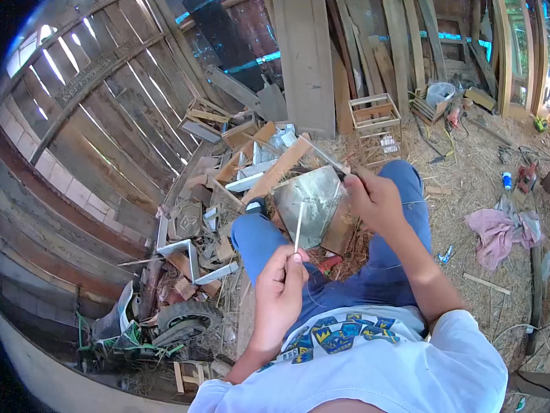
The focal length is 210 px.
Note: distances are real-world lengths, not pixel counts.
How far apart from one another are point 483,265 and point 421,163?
2.092 feet

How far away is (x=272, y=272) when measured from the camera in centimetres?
27.5

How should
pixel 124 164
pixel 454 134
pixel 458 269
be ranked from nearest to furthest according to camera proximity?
pixel 458 269 < pixel 454 134 < pixel 124 164

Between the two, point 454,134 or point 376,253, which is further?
point 454,134

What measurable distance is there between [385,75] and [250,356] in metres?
1.407

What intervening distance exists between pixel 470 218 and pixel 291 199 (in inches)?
34.83

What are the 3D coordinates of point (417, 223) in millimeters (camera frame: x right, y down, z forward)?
(328, 40, 409)

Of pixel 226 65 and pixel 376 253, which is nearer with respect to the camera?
pixel 376 253

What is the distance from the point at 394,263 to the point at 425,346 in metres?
0.249

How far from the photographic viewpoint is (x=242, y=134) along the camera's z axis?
1451 mm

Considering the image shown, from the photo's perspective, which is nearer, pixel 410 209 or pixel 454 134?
pixel 410 209

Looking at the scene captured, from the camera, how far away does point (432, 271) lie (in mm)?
286

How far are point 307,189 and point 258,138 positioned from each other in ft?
2.439

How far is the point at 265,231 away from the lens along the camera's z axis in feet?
2.162

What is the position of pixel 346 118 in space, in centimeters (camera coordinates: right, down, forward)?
(44.2, -56.3, 121.2)

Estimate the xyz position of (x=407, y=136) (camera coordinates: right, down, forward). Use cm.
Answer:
(76.4, -41.7, 101.7)

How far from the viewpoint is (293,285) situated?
27.1 cm

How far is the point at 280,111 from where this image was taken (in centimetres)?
149.2

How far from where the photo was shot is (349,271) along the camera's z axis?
0.911 m

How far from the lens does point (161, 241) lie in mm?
1248

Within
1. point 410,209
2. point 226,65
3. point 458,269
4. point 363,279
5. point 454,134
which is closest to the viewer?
point 410,209

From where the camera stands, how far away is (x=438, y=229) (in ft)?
2.524

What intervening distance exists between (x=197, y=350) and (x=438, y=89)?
6.681 ft
